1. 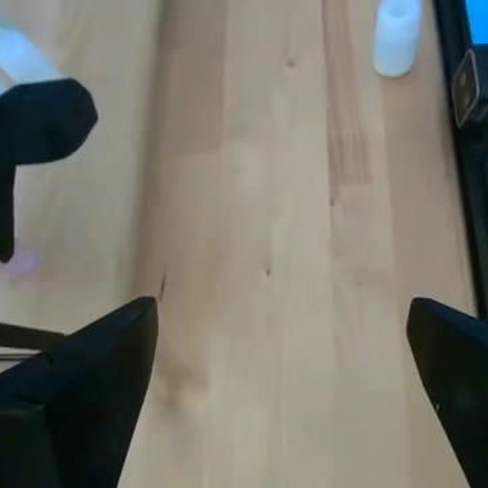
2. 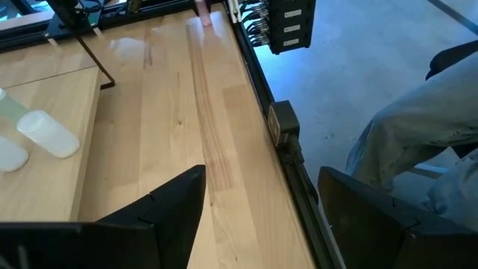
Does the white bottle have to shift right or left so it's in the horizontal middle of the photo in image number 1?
left

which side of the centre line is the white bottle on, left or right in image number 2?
left

